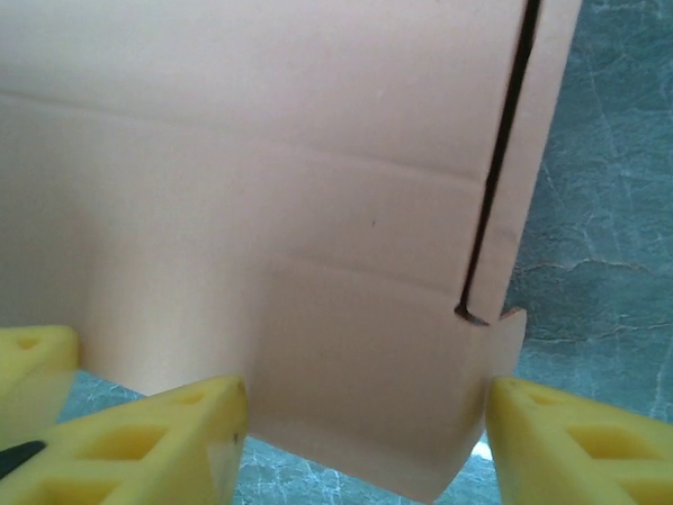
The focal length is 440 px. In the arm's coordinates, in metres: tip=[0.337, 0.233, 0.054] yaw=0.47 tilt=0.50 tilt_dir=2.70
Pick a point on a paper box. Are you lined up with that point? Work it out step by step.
Paper box: pixel (371, 381)
Going straight down, the gripper lands at: (366, 396)
Error right in the picture ≈ 0.003 m
Error up in the picture ≈ 0.006 m
Picture right, in the arm's axes = (cos(yaw), sin(yaw)) = (cos(0.47), sin(0.47)) = (0.892, 0.453)
Picture up, in the arm's axes = (-sin(yaw), cos(yaw)) = (-0.453, 0.892)
Move = error right × picture right + error up × picture up = 0.003 × (0.892, 0.453) + 0.006 × (-0.453, 0.892) = (0.000, 0.007) m
Target = tip + move = (0.337, 0.233) + (0.000, 0.007) = (0.337, 0.240) m
Length of the move = √(0.000² + 0.007²) = 0.007 m
Lined up (within 0.02 m)? 0.007 < 0.02, so yes
